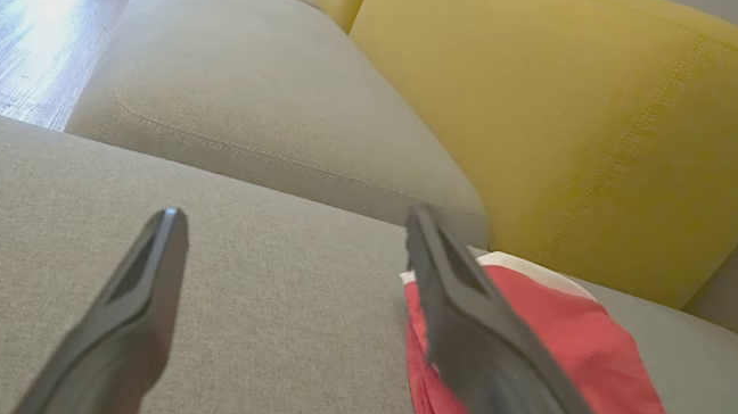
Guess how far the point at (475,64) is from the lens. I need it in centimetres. Estimated at 101.5 cm.
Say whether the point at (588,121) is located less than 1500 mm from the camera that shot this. Yes.
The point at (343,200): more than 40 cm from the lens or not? Yes.
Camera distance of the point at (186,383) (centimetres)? Roughly 25.7 cm.
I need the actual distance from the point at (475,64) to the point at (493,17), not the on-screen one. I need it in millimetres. I get 89 mm.
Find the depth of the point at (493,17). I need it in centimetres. Around 101.1 cm.
